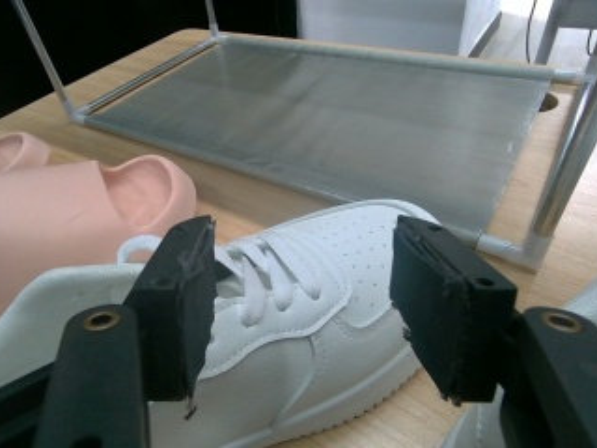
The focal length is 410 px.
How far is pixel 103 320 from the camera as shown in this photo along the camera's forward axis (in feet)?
0.212

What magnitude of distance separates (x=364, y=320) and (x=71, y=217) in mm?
181

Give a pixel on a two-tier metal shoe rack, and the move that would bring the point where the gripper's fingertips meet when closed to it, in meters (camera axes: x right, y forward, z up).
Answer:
(323, 112), offset (0.024, 0.294, 0.117)

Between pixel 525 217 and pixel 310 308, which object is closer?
pixel 310 308

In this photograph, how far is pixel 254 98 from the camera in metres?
0.449

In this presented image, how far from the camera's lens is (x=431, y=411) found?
0.640 feet

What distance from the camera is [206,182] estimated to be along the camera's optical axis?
1.129 ft

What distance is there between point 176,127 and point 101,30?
1.067 metres

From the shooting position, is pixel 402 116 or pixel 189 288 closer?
pixel 189 288

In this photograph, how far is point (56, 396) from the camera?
4.9cm

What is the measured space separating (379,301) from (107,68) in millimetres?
568

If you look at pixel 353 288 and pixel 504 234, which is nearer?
pixel 353 288

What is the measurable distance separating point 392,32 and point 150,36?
0.975 m

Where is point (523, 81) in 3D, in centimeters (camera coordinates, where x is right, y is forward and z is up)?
(21.9, 41.1, 14.0)

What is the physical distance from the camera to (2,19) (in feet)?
3.361

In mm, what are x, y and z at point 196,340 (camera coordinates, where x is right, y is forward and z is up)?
(-20, 77, -23)

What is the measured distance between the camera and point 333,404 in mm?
172

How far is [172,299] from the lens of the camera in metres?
0.068
